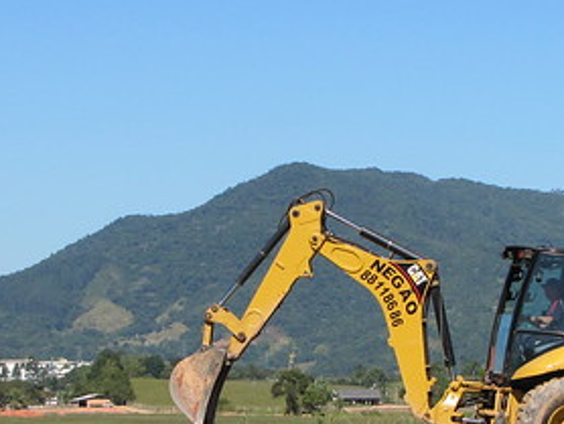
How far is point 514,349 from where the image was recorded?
19.5 meters

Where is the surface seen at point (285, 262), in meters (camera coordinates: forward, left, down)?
(21.46, -0.04, 0.71)

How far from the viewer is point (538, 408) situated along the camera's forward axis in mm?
18873

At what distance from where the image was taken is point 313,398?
5022 cm

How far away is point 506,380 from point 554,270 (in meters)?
1.55

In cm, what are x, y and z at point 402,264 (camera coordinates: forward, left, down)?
(2084, -165, 72)

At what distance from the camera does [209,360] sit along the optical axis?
20759mm

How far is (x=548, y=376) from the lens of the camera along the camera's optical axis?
1925 centimetres

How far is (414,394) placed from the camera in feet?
67.4

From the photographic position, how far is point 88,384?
79680mm

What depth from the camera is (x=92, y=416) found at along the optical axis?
49992 millimetres

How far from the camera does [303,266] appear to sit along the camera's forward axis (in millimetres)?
21353

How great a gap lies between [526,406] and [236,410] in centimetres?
3837

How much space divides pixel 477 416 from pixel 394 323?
1.75m

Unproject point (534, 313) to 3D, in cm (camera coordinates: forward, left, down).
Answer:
(1961, -326, 131)

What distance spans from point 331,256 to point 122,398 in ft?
175

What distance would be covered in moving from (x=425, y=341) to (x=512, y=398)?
5.37 ft

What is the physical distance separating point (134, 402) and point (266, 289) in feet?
183
